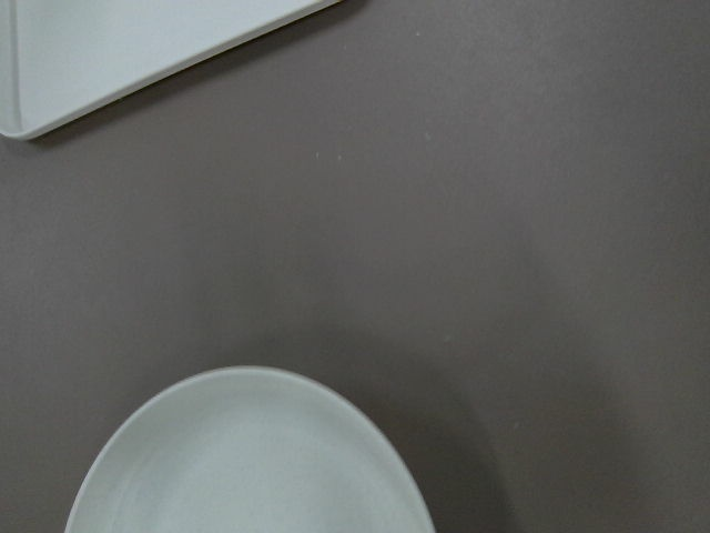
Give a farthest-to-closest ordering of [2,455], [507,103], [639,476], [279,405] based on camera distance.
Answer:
[2,455] > [507,103] > [279,405] > [639,476]

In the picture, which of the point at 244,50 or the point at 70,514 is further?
the point at 244,50

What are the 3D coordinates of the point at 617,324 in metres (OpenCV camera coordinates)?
(0.121, 0.028, 0.237)

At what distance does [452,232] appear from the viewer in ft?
0.88

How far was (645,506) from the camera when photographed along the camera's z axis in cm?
21.7

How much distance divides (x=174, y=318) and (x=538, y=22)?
0.27 metres

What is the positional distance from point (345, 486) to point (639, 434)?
0.14 metres

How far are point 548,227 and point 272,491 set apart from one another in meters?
0.19

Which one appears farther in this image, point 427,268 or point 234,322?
point 234,322

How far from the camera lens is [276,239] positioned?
296 mm

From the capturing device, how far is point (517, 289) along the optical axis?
0.25 meters

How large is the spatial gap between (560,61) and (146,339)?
0.28 m

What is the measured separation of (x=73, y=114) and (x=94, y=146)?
0.086 ft

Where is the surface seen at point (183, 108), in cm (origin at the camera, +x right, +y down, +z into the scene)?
(-11.4, -10.3, 33.8)

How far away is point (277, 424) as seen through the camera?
0.857 feet

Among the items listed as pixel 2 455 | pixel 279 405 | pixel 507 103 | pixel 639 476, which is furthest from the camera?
pixel 2 455

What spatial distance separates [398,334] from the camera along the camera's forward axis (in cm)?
26.4

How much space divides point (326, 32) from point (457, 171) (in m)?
0.13

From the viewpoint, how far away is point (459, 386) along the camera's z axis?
249mm

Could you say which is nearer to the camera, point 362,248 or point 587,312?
point 587,312

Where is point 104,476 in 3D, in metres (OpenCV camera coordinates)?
(-0.134, 0.113, 0.272)

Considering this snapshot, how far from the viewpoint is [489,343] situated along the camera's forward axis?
0.25 metres

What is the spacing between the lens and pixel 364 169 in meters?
0.29
